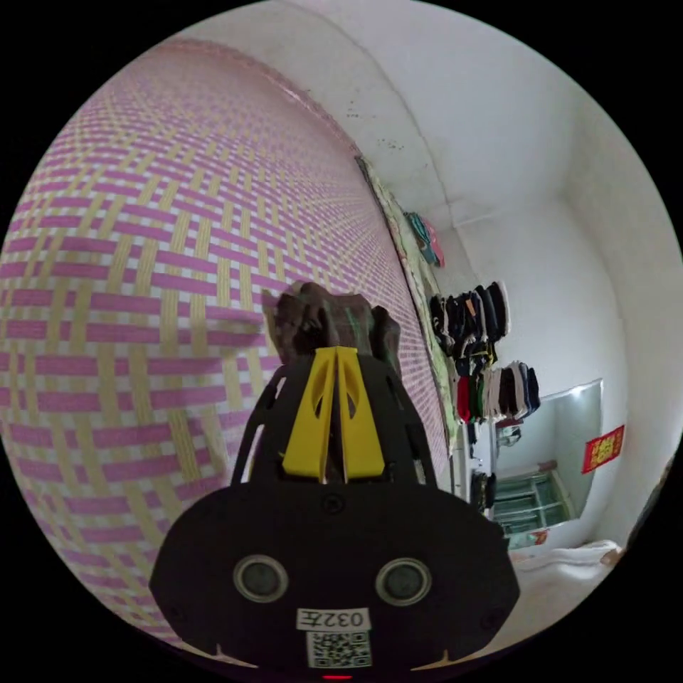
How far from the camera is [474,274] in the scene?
211.6 cm

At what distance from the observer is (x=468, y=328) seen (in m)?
1.048

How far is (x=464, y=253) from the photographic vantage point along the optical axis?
7.120 feet

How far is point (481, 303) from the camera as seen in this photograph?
3.328 feet

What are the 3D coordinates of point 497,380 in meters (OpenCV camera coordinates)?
(0.884, 0.180, 0.937)

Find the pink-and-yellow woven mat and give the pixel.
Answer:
(143, 284)

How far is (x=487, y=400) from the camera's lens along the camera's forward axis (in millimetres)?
945

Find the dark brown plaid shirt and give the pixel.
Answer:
(329, 324)

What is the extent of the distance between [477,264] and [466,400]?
6.533 ft

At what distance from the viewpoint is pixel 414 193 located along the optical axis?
165.4 cm

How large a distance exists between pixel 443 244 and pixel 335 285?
8.822ft

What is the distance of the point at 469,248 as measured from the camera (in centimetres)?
212.6

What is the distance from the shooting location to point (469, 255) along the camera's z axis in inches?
84.12

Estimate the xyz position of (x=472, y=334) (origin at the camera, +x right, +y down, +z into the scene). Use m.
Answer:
(0.778, -0.083, 1.055)

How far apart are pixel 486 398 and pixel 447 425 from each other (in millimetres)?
286
